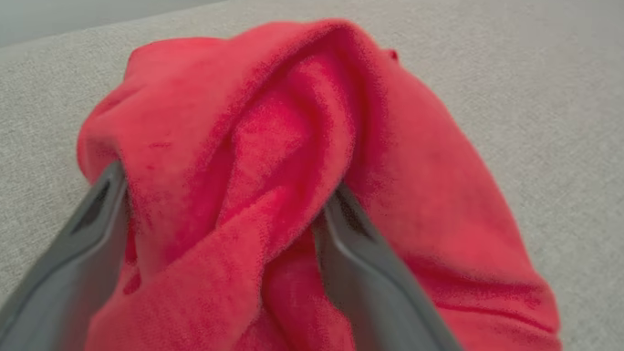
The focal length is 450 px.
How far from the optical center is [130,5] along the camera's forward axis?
0.673 meters

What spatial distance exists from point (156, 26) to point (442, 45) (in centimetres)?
25.8

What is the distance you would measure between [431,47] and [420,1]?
0.112 m

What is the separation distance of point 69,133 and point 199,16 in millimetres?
203

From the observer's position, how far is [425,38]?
42.9 centimetres

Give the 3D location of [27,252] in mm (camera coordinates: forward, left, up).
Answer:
(199, 139, -39)

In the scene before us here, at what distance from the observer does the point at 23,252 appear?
0.651 feet

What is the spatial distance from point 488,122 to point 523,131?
27mm

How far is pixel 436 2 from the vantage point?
0.502 metres

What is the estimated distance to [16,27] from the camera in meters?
0.565

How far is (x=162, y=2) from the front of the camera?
71.0 centimetres

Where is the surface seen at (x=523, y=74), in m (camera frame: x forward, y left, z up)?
(0.420, -0.180, 0.089)

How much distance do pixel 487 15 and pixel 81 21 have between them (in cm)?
55.6

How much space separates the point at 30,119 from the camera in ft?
0.833

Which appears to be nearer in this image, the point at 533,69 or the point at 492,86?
the point at 492,86

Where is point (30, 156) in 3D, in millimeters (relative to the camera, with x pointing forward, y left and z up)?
(235, 163, 11)

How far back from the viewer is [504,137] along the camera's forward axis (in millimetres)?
346

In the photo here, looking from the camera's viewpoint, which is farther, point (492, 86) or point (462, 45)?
point (462, 45)

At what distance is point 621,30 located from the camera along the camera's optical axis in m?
0.571

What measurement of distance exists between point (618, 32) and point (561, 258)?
0.406 meters
